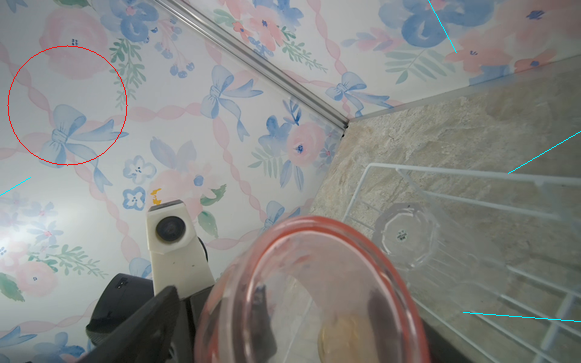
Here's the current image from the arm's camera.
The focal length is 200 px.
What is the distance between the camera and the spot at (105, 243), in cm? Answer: It's roughly 53.6 centimeters from the lens.
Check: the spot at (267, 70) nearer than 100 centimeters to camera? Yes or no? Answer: Yes.
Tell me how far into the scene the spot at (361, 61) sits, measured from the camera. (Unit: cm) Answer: The camera is 41.5 centimeters from the spot at (361, 61).
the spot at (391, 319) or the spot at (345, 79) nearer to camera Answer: That would be the spot at (391, 319).
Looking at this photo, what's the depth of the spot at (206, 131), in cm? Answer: 58.5 centimeters, roughly.
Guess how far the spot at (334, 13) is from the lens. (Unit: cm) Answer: Looks like 35.2 centimeters.
